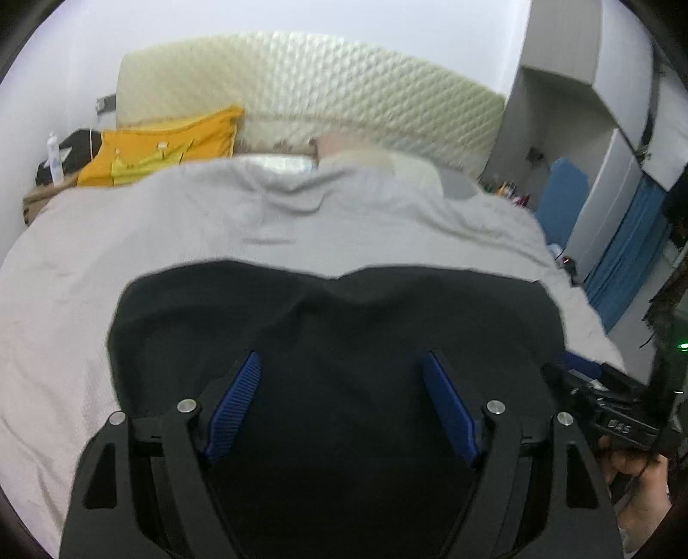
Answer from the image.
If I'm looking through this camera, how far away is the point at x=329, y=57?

Approx. 28.1 inches.

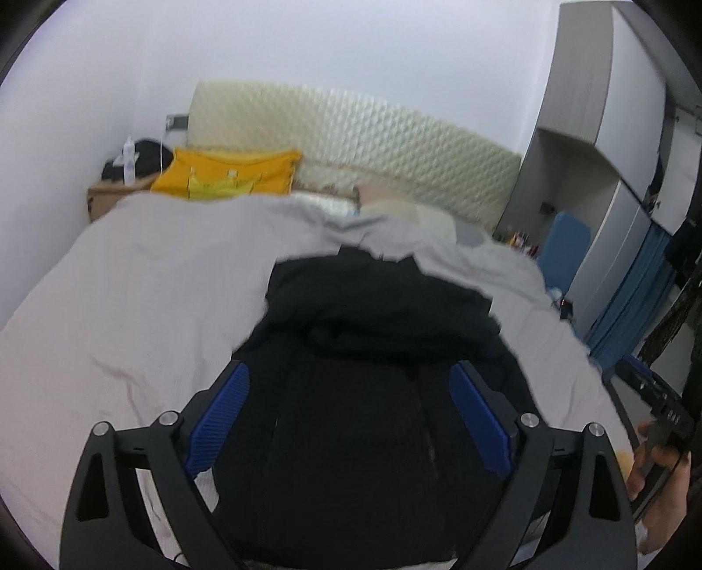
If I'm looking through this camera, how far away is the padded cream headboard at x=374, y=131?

Approx. 42.1 inches.

